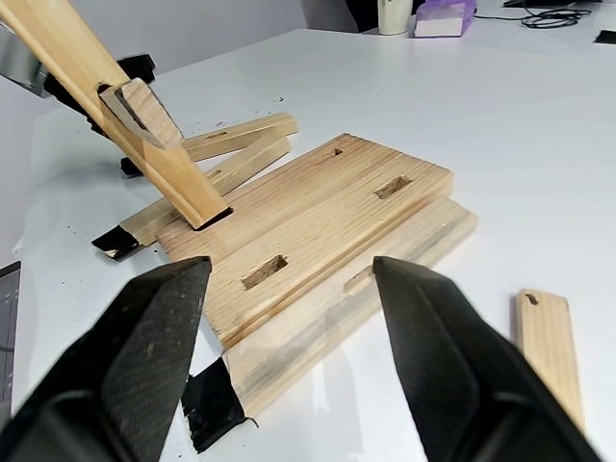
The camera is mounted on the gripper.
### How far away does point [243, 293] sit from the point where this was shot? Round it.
18 centimetres

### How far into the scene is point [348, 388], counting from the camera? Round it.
16 centimetres

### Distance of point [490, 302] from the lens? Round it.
18 centimetres

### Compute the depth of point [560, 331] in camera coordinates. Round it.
15 centimetres

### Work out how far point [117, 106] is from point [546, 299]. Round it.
27 centimetres

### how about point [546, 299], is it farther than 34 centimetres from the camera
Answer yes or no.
no

